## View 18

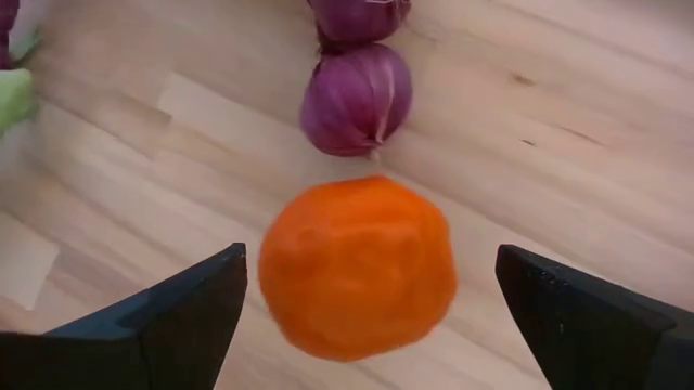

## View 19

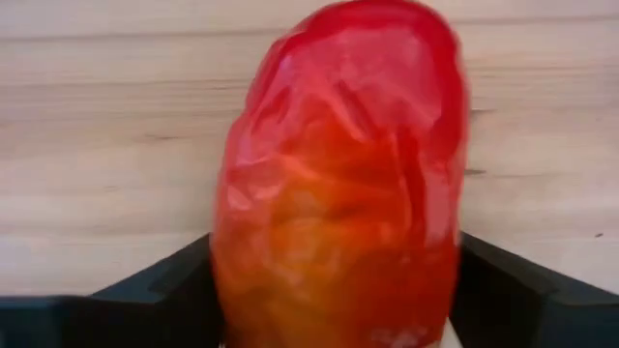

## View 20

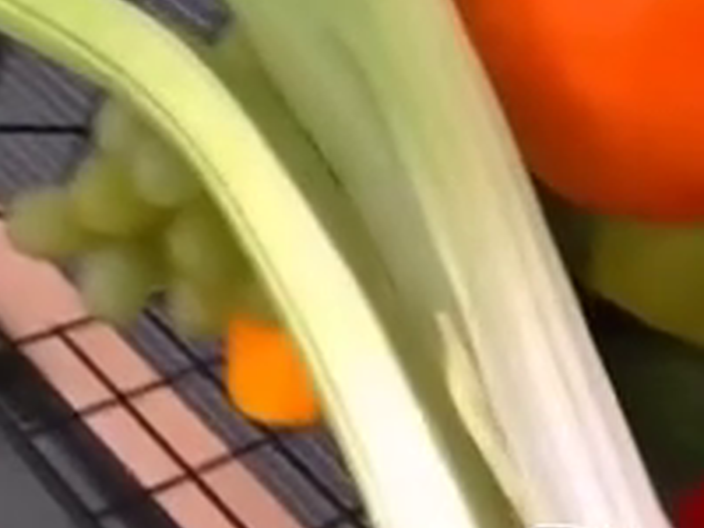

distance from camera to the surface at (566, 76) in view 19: 112 millimeters
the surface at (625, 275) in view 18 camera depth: 160 millimeters
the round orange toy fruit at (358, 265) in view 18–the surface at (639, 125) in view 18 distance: 153 millimeters
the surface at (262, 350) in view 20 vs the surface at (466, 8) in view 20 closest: The surface at (466, 8) in view 20
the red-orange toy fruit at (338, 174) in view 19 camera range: 61 millimeters
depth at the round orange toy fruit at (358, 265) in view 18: 109 millimeters
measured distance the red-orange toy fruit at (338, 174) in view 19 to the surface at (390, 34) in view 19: 33 millimeters
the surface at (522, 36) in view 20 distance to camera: 174 millimeters
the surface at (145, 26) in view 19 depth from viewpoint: 117 millimeters
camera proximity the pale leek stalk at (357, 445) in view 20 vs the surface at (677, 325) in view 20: The pale leek stalk at (357, 445) in view 20
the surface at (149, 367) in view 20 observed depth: 406 millimeters
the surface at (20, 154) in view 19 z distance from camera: 121 millimeters
